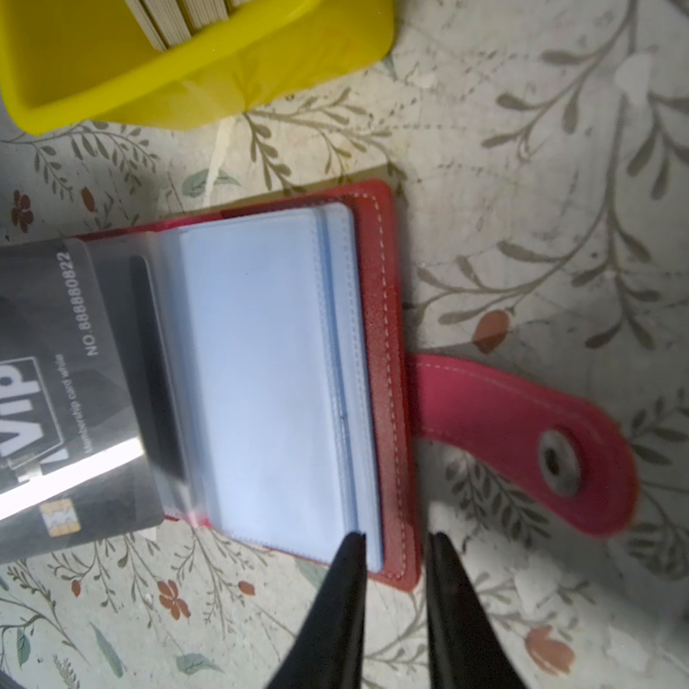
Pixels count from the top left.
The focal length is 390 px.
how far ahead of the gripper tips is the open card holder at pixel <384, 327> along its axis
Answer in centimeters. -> approx. 2.4 centimeters
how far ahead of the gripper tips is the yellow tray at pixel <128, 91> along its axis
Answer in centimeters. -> approx. 2.6 centimeters
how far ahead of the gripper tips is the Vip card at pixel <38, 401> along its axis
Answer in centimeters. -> approx. 2.4 centimeters
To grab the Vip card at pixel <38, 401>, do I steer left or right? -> left
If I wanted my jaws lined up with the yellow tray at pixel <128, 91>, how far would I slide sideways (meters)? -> 0.054 meters left
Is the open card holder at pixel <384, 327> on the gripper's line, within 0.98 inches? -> no
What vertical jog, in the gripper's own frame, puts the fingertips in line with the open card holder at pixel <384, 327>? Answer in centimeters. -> 4.6 centimeters up
